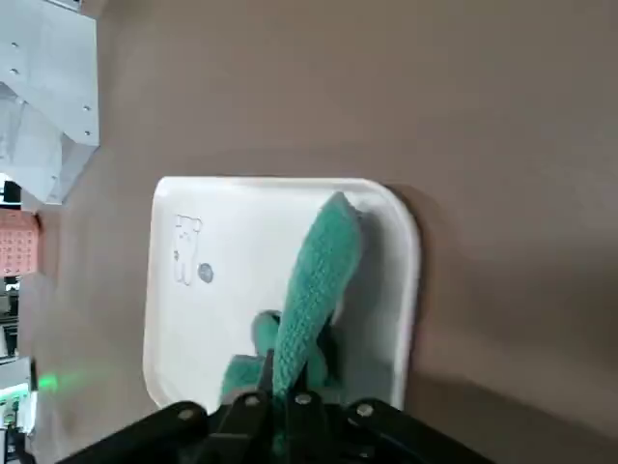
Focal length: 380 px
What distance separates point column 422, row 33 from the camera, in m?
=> 0.164m
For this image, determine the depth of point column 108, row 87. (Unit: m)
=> 0.575m
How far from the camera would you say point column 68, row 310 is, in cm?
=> 79.3cm
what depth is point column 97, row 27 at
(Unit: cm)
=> 64.0cm
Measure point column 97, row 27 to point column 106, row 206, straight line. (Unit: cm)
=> 32.8cm
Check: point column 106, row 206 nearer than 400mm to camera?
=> nope
